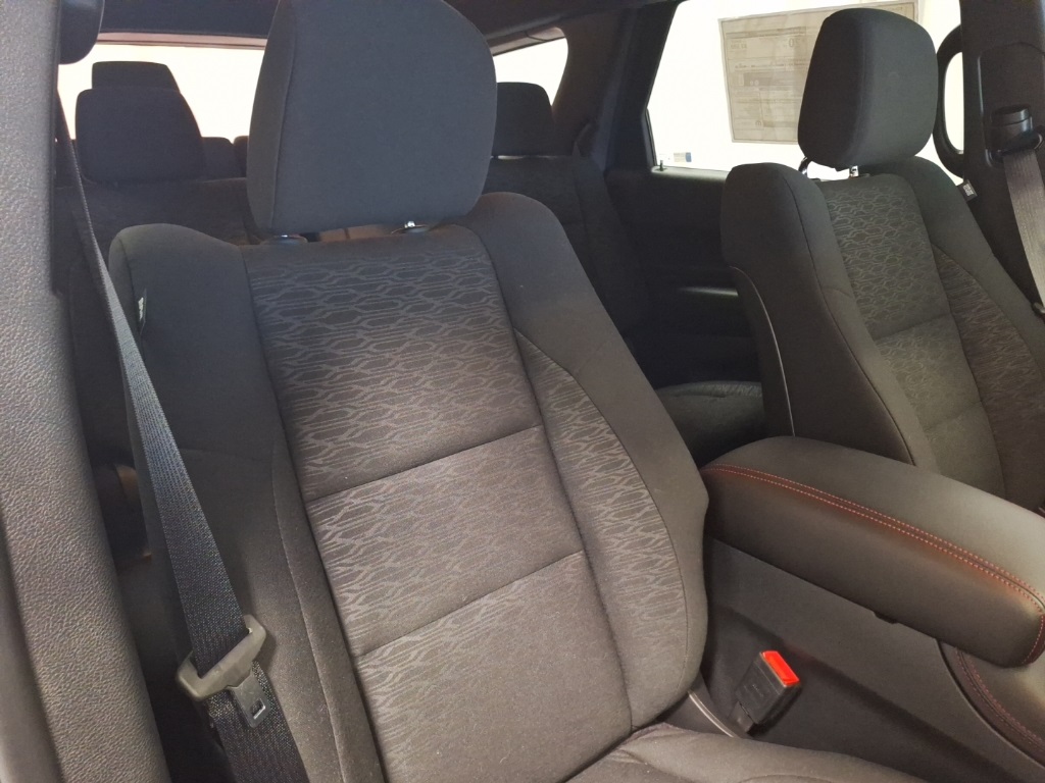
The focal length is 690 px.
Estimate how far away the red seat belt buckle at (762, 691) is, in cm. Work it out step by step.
Opposite edges: (786, 660), (738, 729)
Actual size ≈ 9.4 cm
Size in pixels = √((786 − 738)² + (729 − 660)²) = 84 px
Depth = focal length × actual size ÷ size in pixels = 690 × 9.4 ÷ 84 = 77.2 cm
